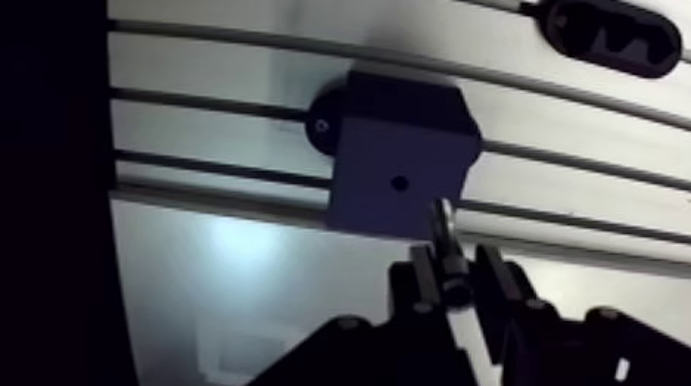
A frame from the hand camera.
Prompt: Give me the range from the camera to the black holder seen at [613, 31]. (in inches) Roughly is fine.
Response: 12 inches, roughly.

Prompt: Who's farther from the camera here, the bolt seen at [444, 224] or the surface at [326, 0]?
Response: Farther: the surface at [326, 0]

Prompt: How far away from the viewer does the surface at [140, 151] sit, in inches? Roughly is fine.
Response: I'd say 16 inches.

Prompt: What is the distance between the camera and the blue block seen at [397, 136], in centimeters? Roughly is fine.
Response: I'd say 30 centimeters.

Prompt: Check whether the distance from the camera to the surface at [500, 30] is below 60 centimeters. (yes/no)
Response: Yes

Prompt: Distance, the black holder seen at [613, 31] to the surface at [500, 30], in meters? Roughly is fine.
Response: Approximately 0.07 meters.

